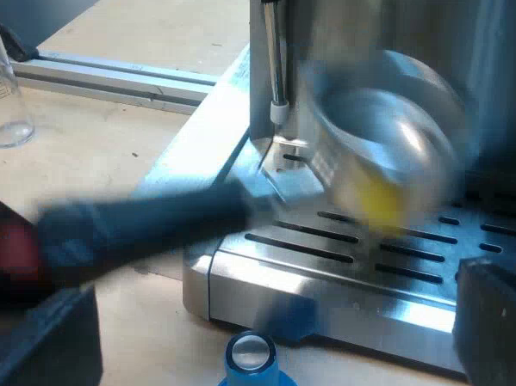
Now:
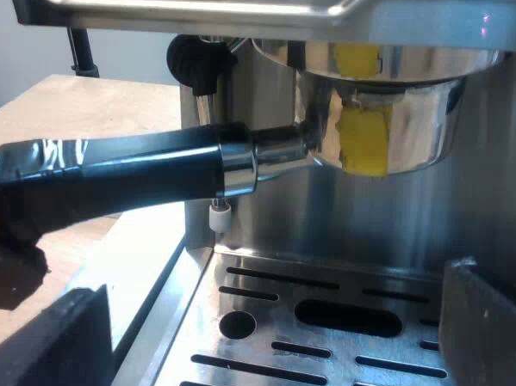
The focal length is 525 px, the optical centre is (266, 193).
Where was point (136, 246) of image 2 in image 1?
[209, 135]
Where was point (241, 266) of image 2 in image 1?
[296, 153]
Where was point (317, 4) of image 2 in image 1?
out of view
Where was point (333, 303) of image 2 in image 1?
hidden
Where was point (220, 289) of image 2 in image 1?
[278, 170]
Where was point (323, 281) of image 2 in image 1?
hidden
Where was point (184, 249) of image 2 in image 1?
[248, 139]
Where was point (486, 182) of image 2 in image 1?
[510, 85]
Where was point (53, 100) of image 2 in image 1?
[129, 6]
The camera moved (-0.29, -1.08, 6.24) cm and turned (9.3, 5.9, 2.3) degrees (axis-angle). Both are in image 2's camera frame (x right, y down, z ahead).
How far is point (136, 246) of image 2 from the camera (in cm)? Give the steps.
In image 1: (209, 135)
Lens distortion: small
Without the rotation = (209, 135) rotated by (-9.3, -5.9, -2.3) degrees = (153, 224)
Parallax in y = 224 - 246 = -22 px
Pixels from centre = 224 - 193 = 31 px
Depth = (focal length × move down - pixels from centre × move ahead) / parallax = (525 × (-1.08) - 31 × 6.24) / (-22) = (-567 - 193.44) / (-22) = -760.44 / (-22) = 34.6 cm
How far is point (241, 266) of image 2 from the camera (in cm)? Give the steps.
In image 1: (296, 153)
Lens distortion: small
Without the rotation = (296, 153) rotated by (-9.3, -5.9, -2.3) degrees = (242, 238)
Parallax in y = 238 - 266 = -28 px
Pixels from centre = 238 - 193 = 45 px
Depth = (focal length × move down - pixels from centre × move ahead) / parallax = (525 × (-1.08) - 45 × 6.24) / (-28) = (-567 - 280.8) / (-28) = -847.8 / (-28) = 30.3 cm
